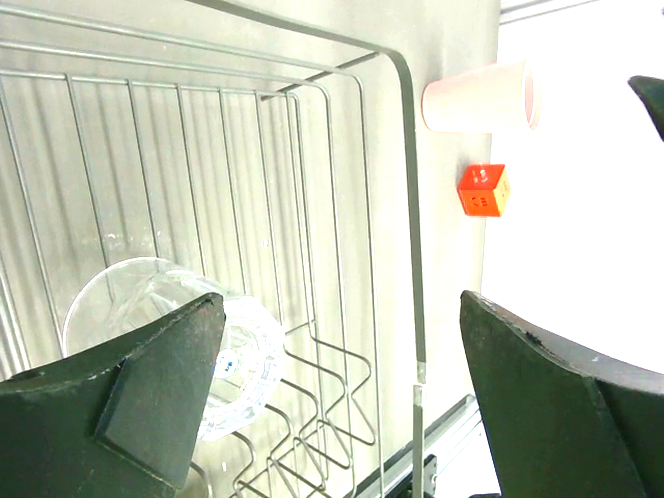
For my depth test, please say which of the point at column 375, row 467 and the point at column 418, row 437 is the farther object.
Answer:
the point at column 375, row 467
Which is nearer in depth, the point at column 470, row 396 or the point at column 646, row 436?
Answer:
the point at column 646, row 436
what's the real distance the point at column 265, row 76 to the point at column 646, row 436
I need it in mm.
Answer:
~326 mm
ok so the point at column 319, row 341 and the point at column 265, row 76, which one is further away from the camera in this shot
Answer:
the point at column 319, row 341
